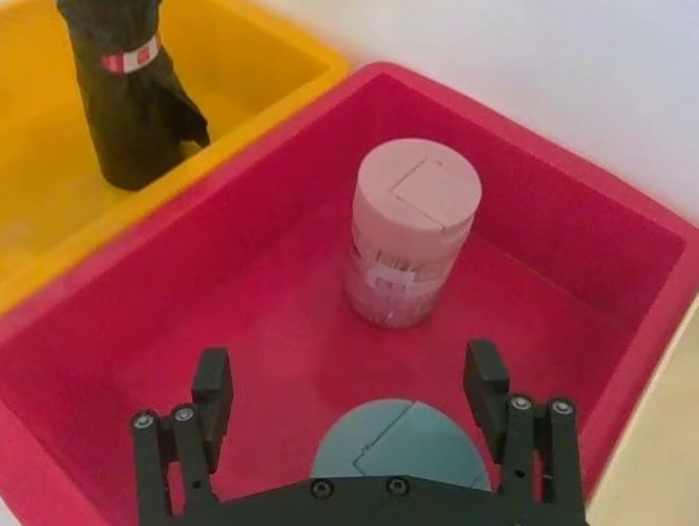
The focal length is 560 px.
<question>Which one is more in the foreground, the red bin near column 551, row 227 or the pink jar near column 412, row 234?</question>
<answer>The pink jar.</answer>
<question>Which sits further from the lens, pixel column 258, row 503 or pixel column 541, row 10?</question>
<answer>Pixel column 541, row 10.</answer>
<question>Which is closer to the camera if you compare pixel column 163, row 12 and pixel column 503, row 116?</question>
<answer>Pixel column 503, row 116.</answer>
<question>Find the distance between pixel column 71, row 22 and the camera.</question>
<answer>Around 21.9cm.</answer>
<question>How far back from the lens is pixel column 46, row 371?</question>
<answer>Around 20.1cm.</answer>
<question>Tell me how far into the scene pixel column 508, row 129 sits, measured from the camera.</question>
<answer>Around 26.6cm.</answer>
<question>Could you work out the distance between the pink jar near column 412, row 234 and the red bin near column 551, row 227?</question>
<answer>Around 9.8cm.</answer>
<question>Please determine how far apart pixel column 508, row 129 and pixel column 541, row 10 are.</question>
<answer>Around 5.3cm.</answer>
